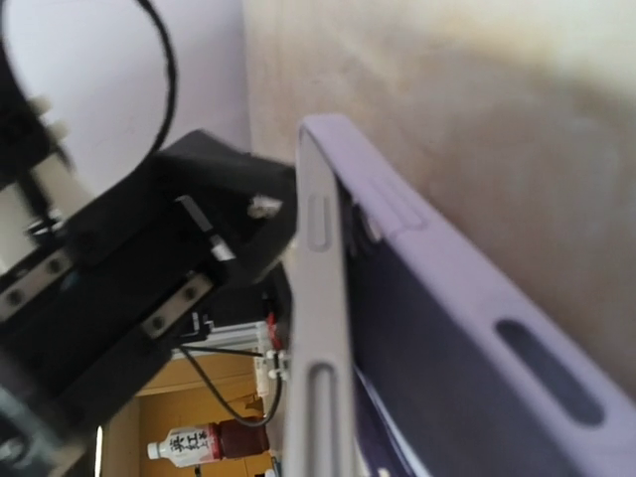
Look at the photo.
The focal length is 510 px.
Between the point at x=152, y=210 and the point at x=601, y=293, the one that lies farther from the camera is the point at x=152, y=210.
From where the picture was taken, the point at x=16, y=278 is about 17.6 centimeters away.
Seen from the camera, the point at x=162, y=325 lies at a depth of 20.6 centimeters.
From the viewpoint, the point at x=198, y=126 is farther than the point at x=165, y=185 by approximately 39.0 centimeters.
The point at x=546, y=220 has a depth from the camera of 9.0 centimeters.
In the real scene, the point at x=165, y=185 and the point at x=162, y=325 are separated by 5.8 centimeters, point to point.
